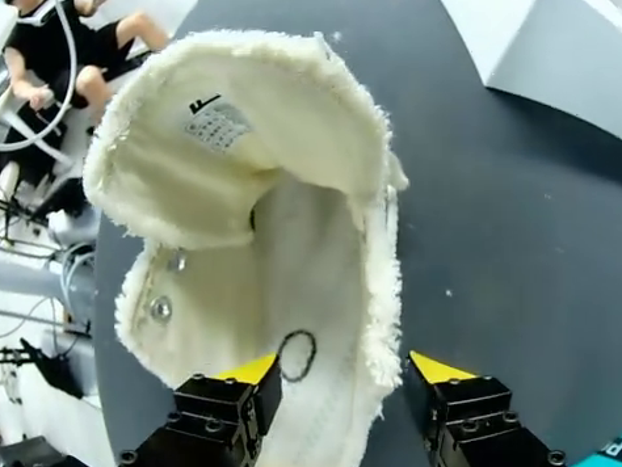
Prompt: Distance of the shoe at pixel (268, 238) from the lens? Spell it out.
Response: eighteen centimetres

Prompt: Estimate the camera's range to point (537, 302). Spell it out.
Response: fifteen centimetres

Prompt: Range to point (505, 322)? Spell it out.
Response: fifteen centimetres

Prompt: What's the depth of point (240, 425) in this frame? Spell it out.
Response: seven centimetres

Prompt: Point (356, 314) and point (452, 411): which one is nearer to the camera?
Response: point (452, 411)

Prompt: Depth reading at point (341, 207)? Spell it out.
Response: eighteen centimetres

Prompt: How much distance lies between the shoe at pixel (268, 238) and point (240, 425), point to point? Spell it out.
Response: twelve centimetres

Prompt: Can you measure point (341, 207) to point (356, 314)? Spell it out.
Response: seven centimetres

